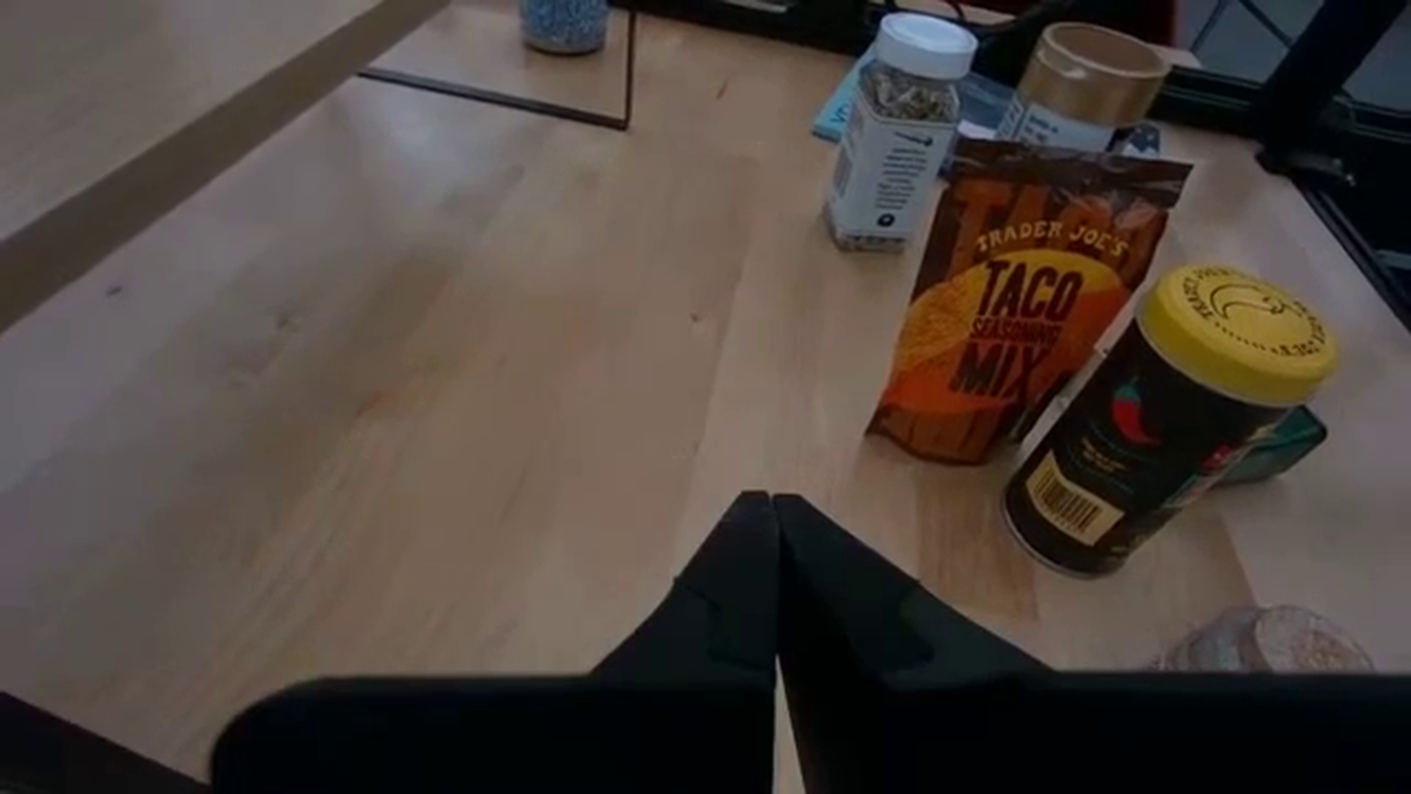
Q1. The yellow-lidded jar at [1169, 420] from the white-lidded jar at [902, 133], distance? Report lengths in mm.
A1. Approx. 188 millimetres.

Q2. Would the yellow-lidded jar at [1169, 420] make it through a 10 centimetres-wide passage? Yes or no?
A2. Yes.

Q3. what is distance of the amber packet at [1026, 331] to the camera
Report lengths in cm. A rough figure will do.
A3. Approx. 25 centimetres.

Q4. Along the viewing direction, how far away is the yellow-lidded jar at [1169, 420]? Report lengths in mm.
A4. Approx. 207 millimetres.

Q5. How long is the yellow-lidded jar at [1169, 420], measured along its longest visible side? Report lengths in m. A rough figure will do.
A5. Approx. 0.11 metres.

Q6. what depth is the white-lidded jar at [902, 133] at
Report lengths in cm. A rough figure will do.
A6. Approx. 33 centimetres.

